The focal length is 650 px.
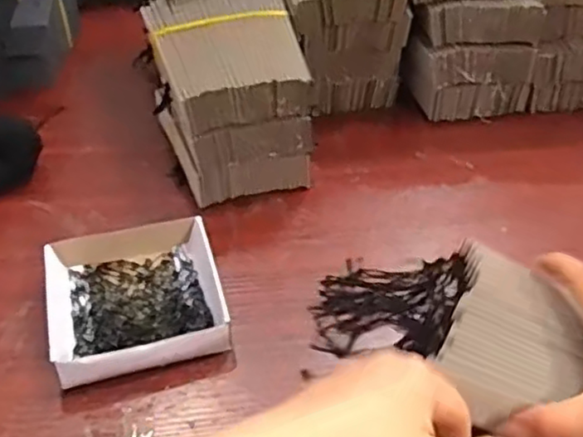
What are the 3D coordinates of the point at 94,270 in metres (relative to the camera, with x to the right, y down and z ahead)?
(-0.136, 0.036, 0.453)

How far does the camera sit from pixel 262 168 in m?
0.492

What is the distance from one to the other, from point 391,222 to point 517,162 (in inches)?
5.25

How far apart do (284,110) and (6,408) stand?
0.260 metres

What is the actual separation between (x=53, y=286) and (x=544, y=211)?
0.366 m

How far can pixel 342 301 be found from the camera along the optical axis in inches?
17.23

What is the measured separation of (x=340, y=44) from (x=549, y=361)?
31.6cm

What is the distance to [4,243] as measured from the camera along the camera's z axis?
47.2 cm

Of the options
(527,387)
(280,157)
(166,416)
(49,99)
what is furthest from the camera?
(49,99)

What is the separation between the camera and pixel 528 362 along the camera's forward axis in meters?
0.344

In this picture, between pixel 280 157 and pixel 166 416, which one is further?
pixel 280 157

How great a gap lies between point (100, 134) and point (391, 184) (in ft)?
0.831

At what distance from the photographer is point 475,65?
0.558 meters

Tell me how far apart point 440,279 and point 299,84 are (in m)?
0.163

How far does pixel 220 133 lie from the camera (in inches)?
18.06

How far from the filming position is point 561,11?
0.541m

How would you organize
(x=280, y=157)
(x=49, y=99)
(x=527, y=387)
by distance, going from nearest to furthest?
1. (x=527, y=387)
2. (x=280, y=157)
3. (x=49, y=99)

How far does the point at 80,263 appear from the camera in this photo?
451 mm

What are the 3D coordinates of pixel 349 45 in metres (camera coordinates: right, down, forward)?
(0.049, -0.147, 0.552)

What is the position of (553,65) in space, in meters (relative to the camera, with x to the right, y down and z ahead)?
(0.229, -0.133, 0.569)

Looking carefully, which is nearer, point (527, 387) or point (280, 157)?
point (527, 387)

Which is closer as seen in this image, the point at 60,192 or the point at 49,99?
the point at 60,192

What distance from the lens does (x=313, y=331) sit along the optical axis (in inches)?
16.59
